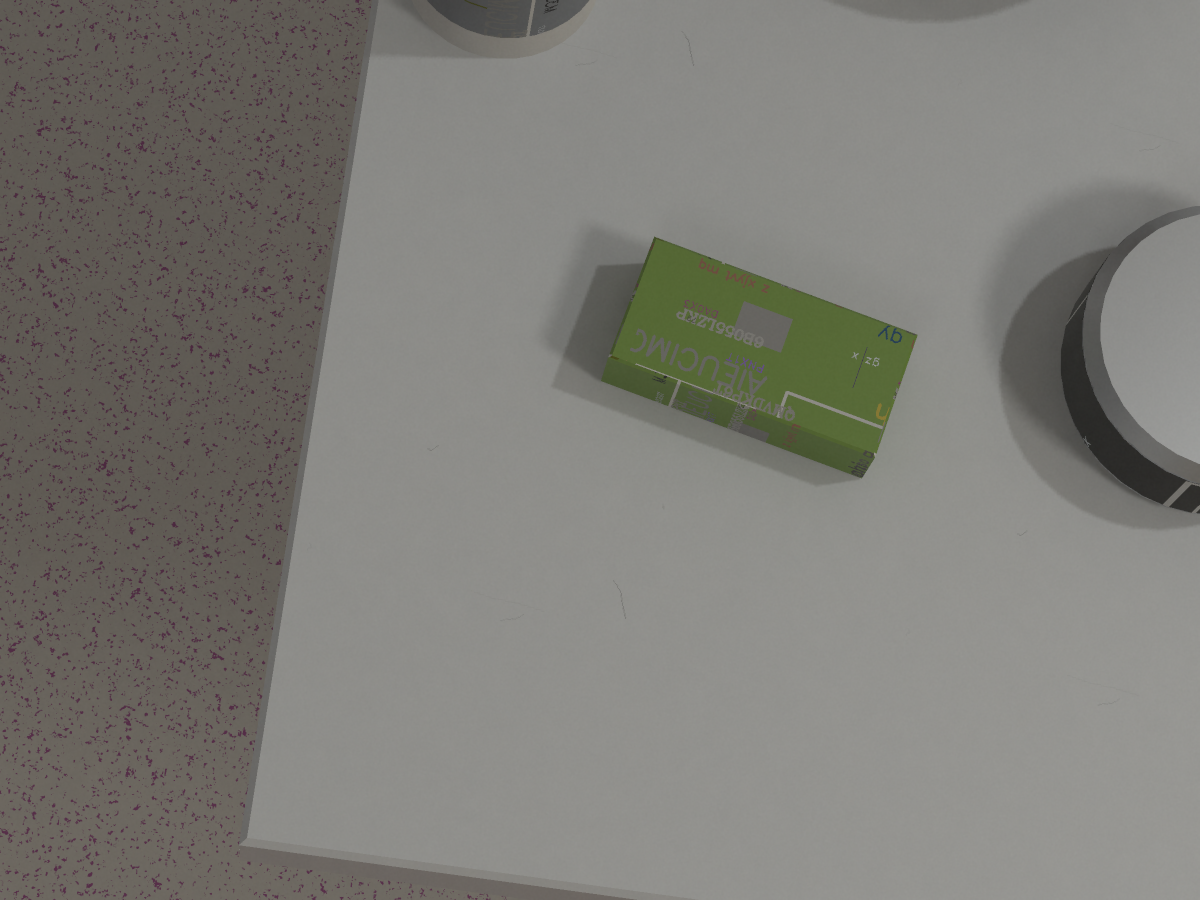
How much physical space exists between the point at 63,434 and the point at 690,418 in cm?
98.8

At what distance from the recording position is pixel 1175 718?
87.1 centimetres

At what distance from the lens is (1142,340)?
0.865 meters

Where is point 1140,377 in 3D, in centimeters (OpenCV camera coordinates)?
(15.1, -2.0, 86.2)

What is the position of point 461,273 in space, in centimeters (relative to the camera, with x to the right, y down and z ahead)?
(-4.0, -5.1, 88.9)

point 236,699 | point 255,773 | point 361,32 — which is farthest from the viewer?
point 361,32

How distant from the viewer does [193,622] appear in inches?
70.29

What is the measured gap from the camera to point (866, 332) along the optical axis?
2.858 ft

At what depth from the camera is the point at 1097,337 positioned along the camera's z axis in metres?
0.865

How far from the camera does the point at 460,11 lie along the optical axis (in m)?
0.885

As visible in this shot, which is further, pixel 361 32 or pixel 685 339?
pixel 361 32

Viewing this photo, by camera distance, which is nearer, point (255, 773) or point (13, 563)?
point (255, 773)

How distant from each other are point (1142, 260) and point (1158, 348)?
0.086 feet

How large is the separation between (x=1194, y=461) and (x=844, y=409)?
3.86 inches

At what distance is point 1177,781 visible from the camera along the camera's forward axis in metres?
0.866

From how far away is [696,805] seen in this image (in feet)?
2.792

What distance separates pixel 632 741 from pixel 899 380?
4.97 inches
